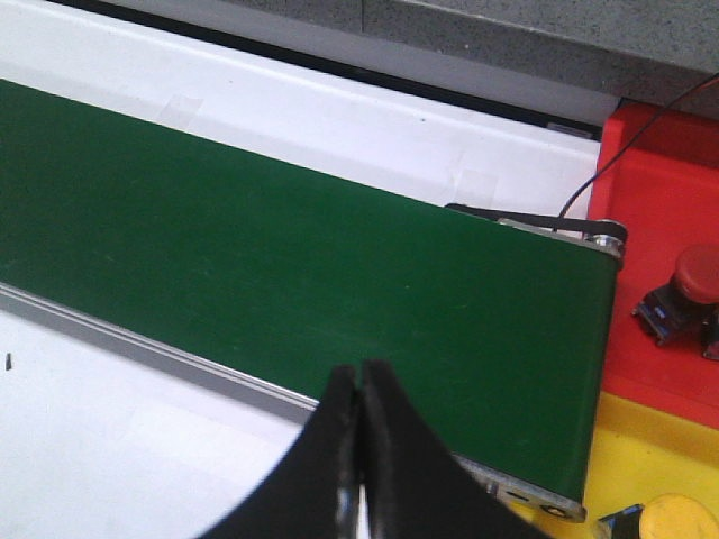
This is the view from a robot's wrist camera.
Rotating the picture 90 degrees counterclockwise, which would sit farther right, the yellow button near [672, 515] or the red button near [698, 263]?
the yellow button
Which side of the yellow button near [672, 515] would you tap to send it away from the middle of the picture, right or left?
left
Which direction of camera yaw, left or right, would bring the red button near [698, 263] closer to the middle of the image?
right
